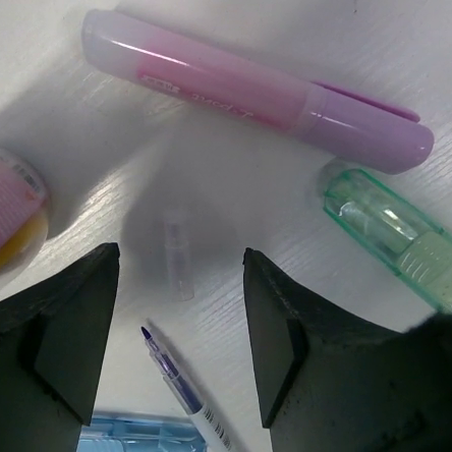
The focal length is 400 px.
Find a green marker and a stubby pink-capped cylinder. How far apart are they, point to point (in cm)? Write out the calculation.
Green marker: pixel (433, 263), depth ≈ 14.6 cm
Stubby pink-capped cylinder: pixel (368, 131), depth ≈ 12.7 cm
Offset across the image ≈ 5.5 cm
Depth offset = 14.6 - 12.7 = 1.9 cm
Total distance = √(offset across the image² + depth offset²) = √(5.5² + 1.9²) = 5.8 cm
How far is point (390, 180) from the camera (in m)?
0.149
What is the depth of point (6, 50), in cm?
14.1
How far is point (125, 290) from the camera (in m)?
0.167
